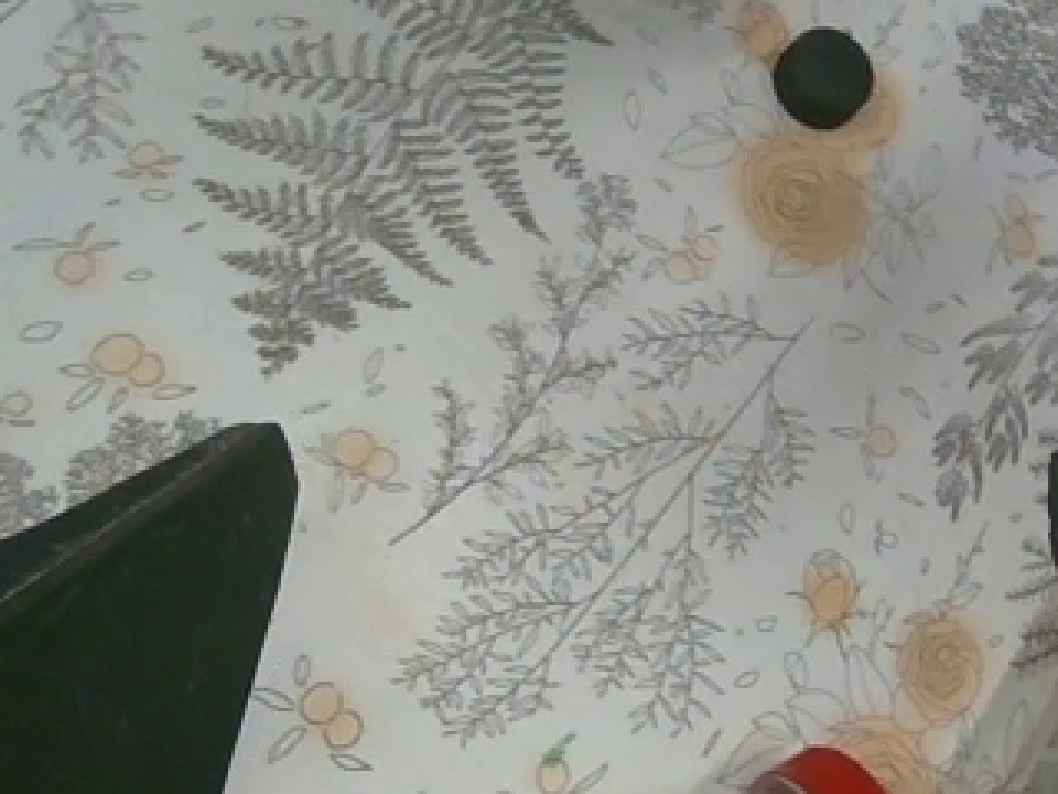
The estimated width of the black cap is 32 mm.
